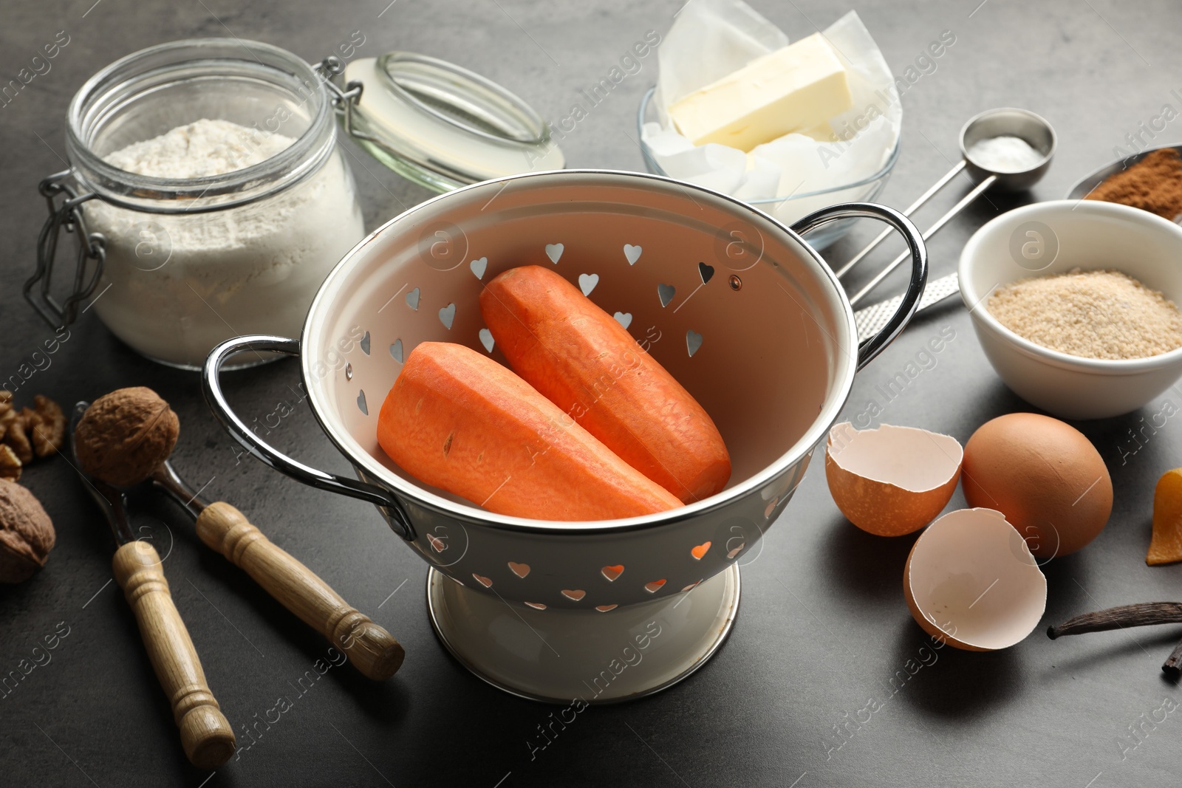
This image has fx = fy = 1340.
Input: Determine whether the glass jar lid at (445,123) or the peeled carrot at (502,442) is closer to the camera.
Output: the peeled carrot
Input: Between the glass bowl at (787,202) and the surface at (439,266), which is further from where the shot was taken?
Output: the glass bowl at (787,202)
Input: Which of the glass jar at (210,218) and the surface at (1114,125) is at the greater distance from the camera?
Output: the surface at (1114,125)
